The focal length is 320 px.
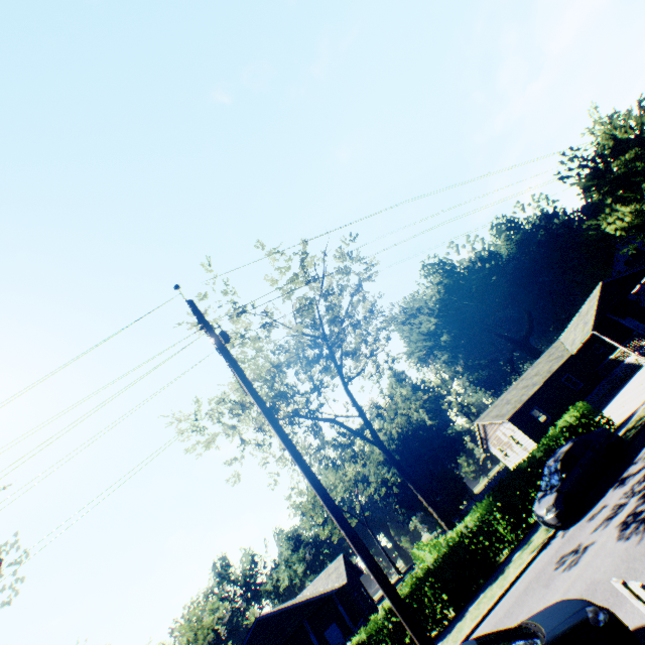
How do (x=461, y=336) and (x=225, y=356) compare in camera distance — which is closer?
(x=225, y=356)

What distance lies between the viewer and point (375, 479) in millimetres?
58000

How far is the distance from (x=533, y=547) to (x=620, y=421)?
421 inches

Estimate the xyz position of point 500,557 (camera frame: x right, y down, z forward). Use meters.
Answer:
(8.71, 11.52, 15.79)

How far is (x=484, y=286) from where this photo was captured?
191ft

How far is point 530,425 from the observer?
1206 inches

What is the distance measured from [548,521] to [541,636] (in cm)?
938

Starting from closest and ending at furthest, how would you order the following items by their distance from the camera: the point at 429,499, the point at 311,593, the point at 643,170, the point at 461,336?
the point at 643,170 < the point at 429,499 < the point at 311,593 < the point at 461,336

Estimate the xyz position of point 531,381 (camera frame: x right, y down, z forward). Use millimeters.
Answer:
(21966, 6193, 33875)

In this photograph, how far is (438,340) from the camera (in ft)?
205

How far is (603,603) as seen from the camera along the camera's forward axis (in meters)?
7.03

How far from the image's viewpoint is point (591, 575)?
827cm

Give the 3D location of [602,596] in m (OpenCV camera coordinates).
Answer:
(6.29, 6.15, 7.25)

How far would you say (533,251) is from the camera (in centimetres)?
5869

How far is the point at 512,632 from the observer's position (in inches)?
227

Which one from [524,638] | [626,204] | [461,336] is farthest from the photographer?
[461,336]

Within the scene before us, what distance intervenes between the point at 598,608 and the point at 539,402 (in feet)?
102

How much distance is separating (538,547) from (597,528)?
3554mm

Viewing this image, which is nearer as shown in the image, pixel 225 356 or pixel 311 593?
pixel 225 356

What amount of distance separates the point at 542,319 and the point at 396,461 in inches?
2146

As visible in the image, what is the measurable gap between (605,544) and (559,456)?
526 cm

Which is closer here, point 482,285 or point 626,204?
point 626,204

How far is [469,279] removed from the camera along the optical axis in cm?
5812
